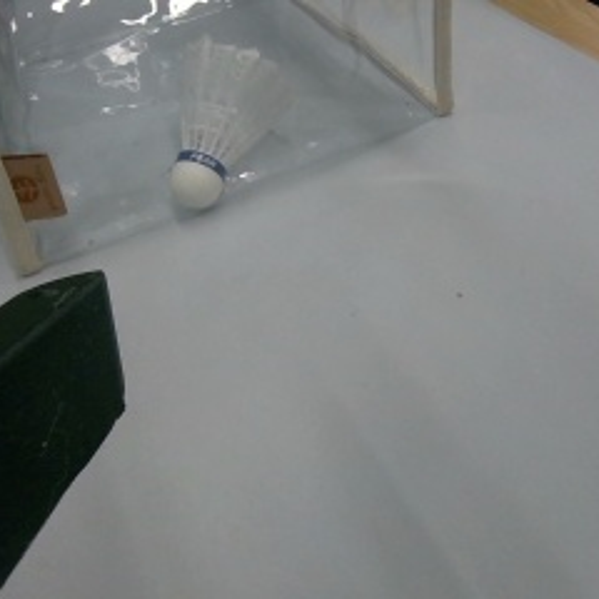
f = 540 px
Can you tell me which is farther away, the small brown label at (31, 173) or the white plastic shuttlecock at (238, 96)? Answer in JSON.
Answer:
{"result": "white plastic shuttlecock"}
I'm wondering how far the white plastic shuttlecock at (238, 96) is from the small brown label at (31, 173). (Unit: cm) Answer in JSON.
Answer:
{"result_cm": 10.7}
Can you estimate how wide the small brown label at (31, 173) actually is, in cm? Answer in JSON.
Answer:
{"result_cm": 1.8}
